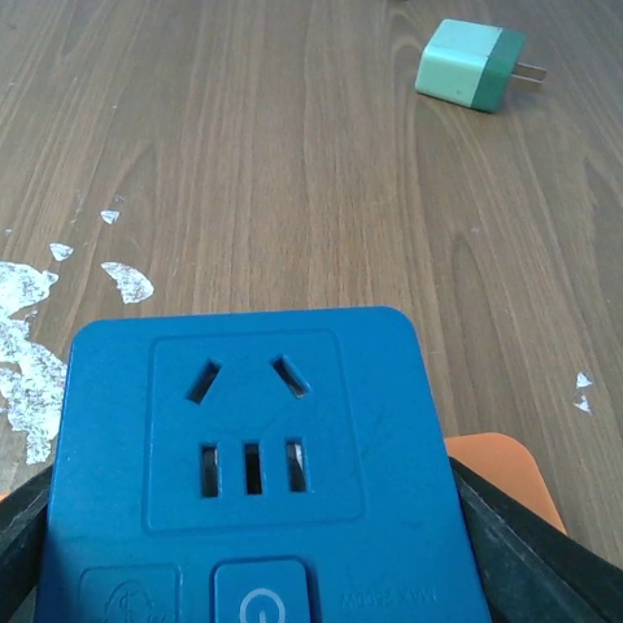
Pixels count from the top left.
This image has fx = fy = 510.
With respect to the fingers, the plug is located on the right.
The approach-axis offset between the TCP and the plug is 20.9 centimetres.
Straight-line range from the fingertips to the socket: 2.3 centimetres.
